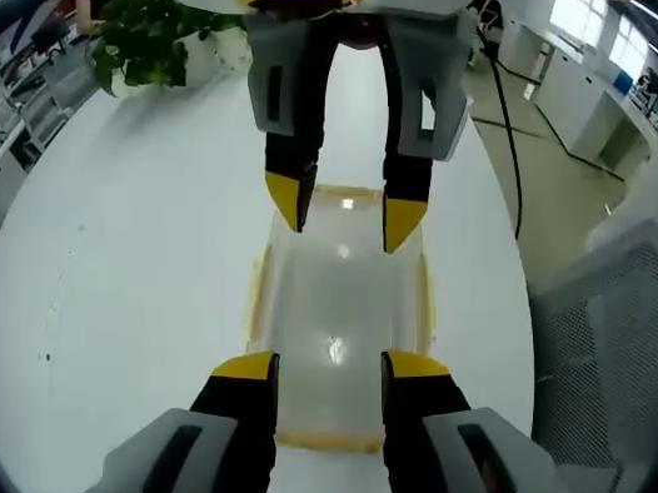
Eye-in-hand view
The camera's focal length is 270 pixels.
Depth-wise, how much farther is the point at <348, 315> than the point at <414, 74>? 145 mm
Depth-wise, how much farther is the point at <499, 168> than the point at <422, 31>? 1271 mm
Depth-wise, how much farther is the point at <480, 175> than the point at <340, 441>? 119 mm
